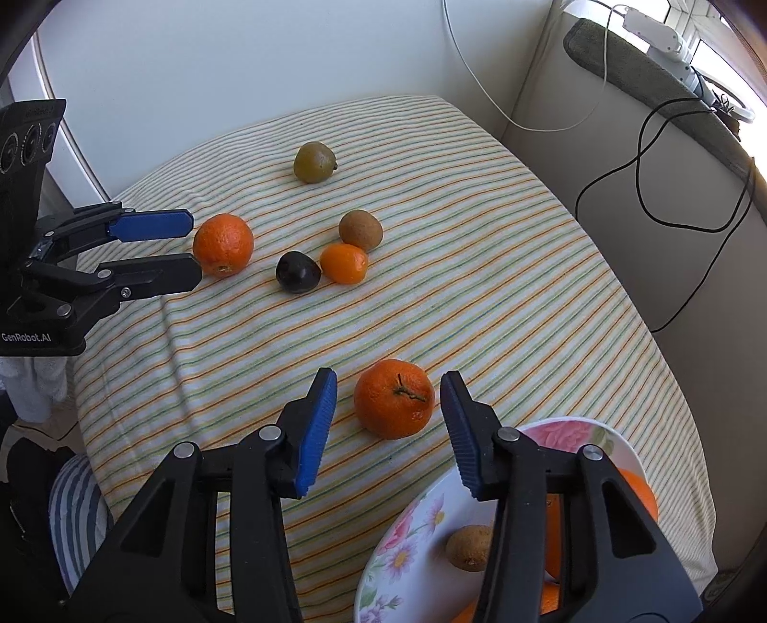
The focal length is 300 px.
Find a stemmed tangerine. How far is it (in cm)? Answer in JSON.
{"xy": [395, 398], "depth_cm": 11.9}
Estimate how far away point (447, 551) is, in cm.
9.7
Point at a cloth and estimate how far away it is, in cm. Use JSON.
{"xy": [479, 239], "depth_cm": 20.1}
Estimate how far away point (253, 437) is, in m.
0.071
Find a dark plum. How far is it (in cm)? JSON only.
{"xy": [297, 271], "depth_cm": 15.5}
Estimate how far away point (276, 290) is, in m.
0.167
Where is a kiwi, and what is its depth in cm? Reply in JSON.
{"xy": [469, 548], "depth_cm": 9.1}
